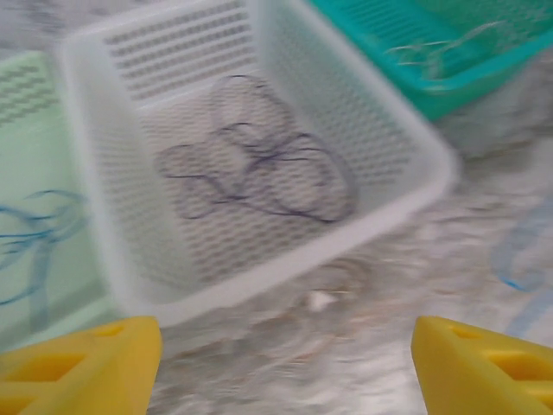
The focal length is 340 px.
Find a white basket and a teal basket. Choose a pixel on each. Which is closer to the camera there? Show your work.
White basket: at (143, 69), depth: about 40.9 cm
Teal basket: at (446, 51), depth: about 47.9 cm
Compare the depths: 40.9 < 47.9
Closer to the camera: white basket
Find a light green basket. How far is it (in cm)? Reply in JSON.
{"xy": [53, 293], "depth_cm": 31.8}
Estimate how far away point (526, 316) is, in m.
0.298
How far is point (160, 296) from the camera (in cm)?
23.2
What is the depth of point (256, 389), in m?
0.275
